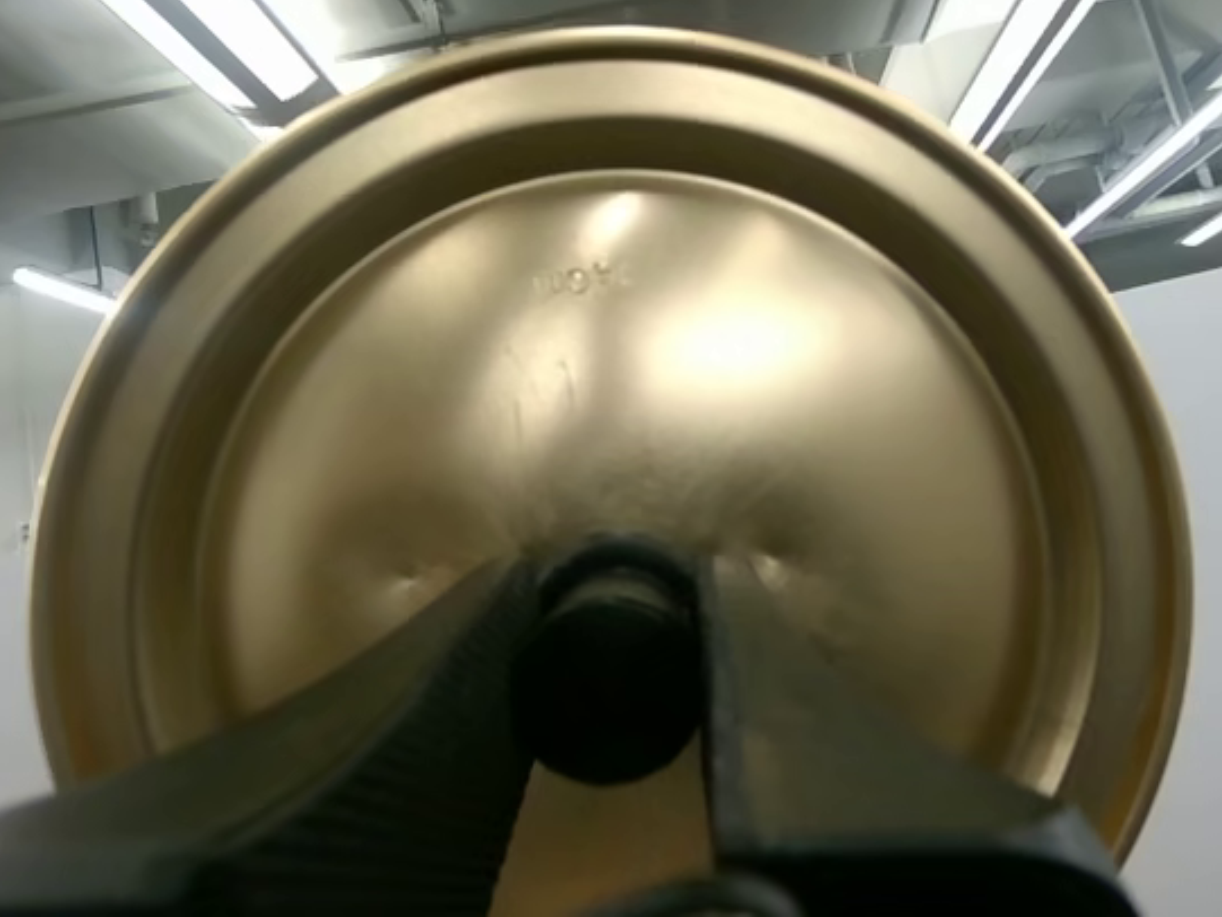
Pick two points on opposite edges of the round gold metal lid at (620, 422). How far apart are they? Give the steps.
True span ≈ 17.4 cm
Edge pixels: (78, 387), (1171, 459)
Span in pixels = √((1171 - 78)² + (459 - 387)²) = 1095 px
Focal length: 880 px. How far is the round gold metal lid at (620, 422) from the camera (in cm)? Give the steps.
Depth = focal length × true span / span in pixels = 880 × 17.4 / 1095 = 14.0 cm
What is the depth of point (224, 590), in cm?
14.3
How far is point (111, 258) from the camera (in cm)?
303.2
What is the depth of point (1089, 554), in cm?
14.4
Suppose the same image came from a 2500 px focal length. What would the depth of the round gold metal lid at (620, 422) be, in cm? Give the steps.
Depth = focal length × true span / span in pixels = 2500 × 17.4 / 1095 = 39.7 cm
